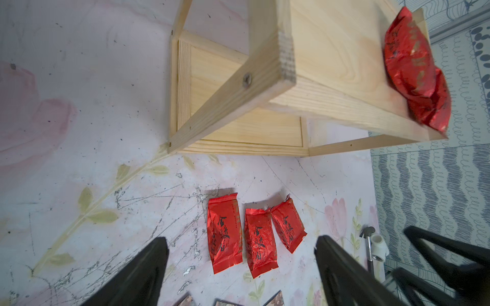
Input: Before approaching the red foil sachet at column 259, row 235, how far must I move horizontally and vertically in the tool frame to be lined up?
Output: Right 3.0 cm, down 16.5 cm.
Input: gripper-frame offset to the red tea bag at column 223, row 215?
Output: Left 2.8 cm, down 12.1 cm, forward 13.5 cm.
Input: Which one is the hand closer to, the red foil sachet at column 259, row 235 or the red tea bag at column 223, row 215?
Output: The red tea bag.
